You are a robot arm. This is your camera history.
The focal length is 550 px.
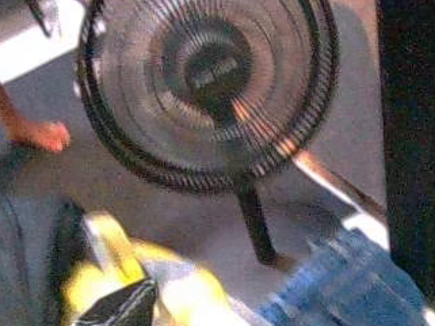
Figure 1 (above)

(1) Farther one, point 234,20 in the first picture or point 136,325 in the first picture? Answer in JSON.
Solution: {"answer": "point 234,20 in the first picture"}
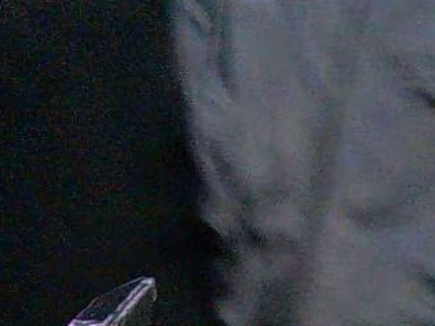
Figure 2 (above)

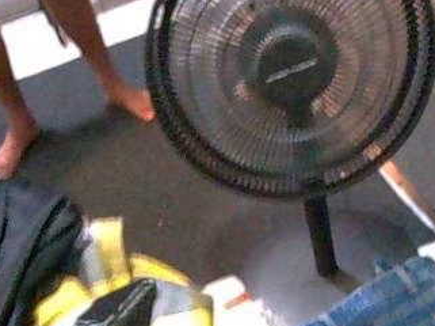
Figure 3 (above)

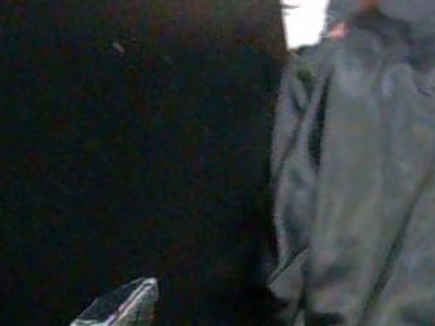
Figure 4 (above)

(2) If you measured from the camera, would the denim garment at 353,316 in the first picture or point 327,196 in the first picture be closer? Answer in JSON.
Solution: {"answer": "denim garment at 353,316 in the first picture"}
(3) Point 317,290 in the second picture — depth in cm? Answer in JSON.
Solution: {"answer_cm": 28}
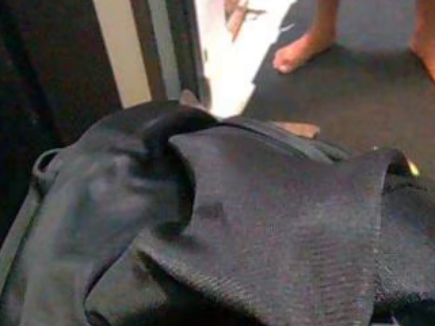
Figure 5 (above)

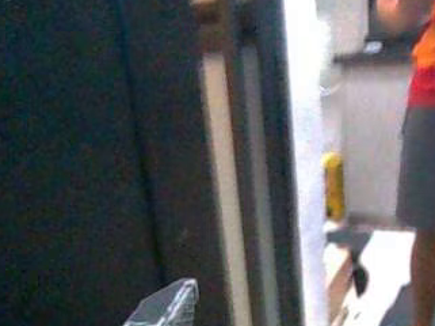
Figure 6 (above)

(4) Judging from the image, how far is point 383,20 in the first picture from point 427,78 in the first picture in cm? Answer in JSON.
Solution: {"answer_cm": 8}
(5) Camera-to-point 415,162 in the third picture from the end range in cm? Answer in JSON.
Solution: {"answer_cm": 31}
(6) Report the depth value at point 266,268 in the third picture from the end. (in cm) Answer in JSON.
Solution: {"answer_cm": 31}
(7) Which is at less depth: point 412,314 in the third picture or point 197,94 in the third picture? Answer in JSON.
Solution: {"answer": "point 197,94 in the third picture"}
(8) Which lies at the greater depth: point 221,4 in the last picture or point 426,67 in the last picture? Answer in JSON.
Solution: {"answer": "point 426,67 in the last picture"}
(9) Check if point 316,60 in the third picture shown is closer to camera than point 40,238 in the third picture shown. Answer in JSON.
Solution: {"answer": false}
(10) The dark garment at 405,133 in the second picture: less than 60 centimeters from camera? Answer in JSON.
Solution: {"answer": true}
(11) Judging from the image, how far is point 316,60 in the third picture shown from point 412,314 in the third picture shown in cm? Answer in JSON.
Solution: {"answer_cm": 40}
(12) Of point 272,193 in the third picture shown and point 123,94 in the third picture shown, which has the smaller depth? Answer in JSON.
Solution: {"answer": "point 272,193 in the third picture shown"}
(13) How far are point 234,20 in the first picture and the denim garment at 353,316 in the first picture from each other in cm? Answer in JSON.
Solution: {"answer_cm": 48}
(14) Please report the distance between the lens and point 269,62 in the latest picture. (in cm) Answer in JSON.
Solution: {"answer_cm": 111}
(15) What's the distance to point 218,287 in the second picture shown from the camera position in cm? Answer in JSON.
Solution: {"answer_cm": 30}
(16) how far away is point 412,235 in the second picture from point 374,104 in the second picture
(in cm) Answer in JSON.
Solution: {"answer_cm": 7}
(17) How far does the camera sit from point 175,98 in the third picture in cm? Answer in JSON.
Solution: {"answer_cm": 65}
